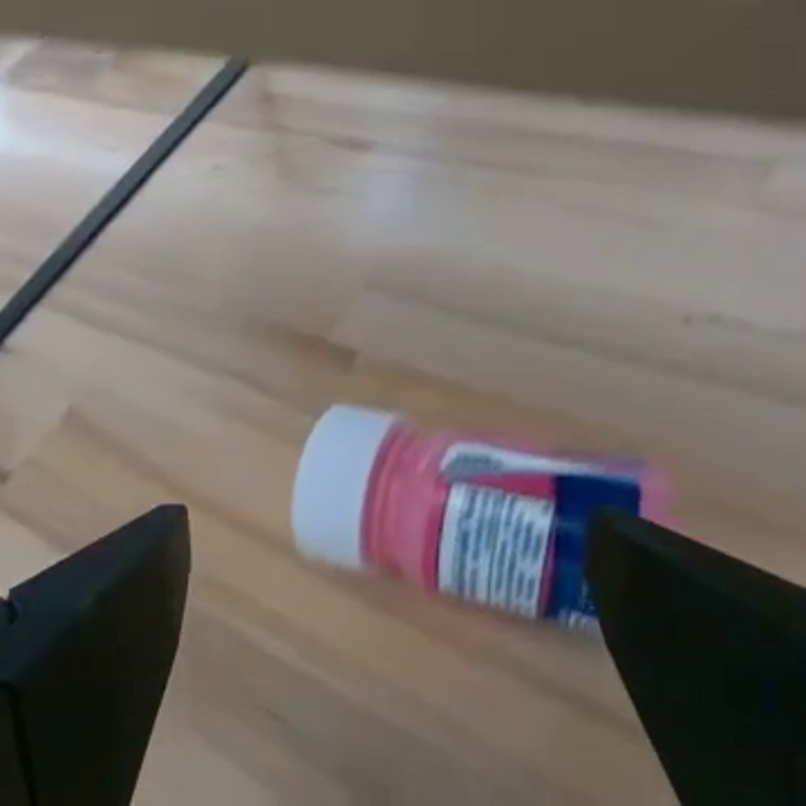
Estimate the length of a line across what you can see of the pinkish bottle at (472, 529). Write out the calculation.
Physical span ~ 3.6 cm
Opposite edges: (458, 597), (493, 439)
Apparent span = sqrt((493 - 458)**2 + (597 - 439)**2) = 162 px
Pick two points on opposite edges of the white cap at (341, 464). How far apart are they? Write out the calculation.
Physical span ~ 3.8 cm
Opposite edges: (321, 561), (354, 408)
Apparent span = sqrt((354 - 321)**2 + (561 - 408)**2) = 157 px
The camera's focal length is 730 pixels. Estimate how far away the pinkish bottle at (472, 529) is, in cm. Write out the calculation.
Distance = focal length * physical span / apparent span = 730 * 3.6 / 162 = 16.2 cm
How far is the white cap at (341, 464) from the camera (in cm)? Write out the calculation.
Distance = focal length * physical span / apparent span = 730 * 3.8 / 157 = 17.7 cm
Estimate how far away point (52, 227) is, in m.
0.307
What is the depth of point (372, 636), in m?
0.180
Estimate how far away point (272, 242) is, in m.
0.271
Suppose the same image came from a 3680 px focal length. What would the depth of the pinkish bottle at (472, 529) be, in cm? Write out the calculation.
Distance = focal length * physical span / apparent span = 3680 * 3.6 / 162 = 81.8 cm
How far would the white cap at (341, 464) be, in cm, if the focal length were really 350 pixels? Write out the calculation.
Distance = focal length * physical span / apparent span = 350 * 3.8 / 157 = 8.5 cm
